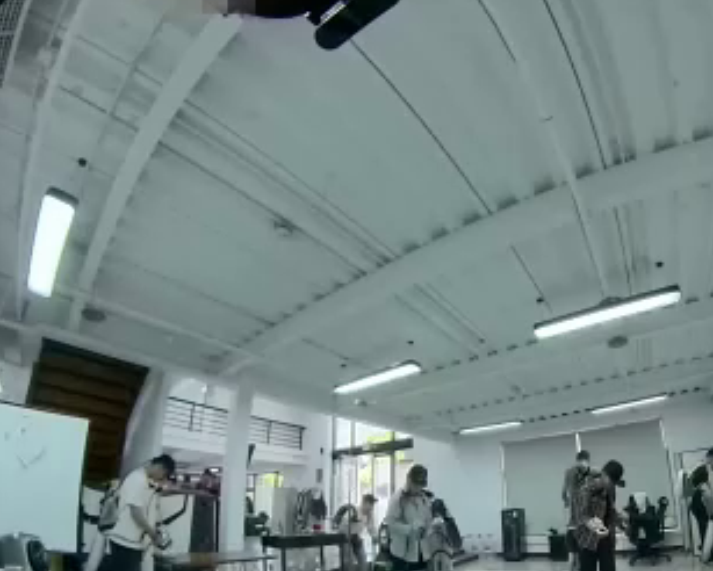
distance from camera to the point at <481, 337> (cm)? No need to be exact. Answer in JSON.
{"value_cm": 357}
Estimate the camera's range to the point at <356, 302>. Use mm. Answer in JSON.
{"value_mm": 2796}
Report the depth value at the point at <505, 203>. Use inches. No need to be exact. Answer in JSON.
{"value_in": 84}
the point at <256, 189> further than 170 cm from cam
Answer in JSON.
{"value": true}
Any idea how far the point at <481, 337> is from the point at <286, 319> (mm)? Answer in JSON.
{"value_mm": 2008}
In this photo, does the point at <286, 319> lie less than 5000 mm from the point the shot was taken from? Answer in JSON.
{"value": true}
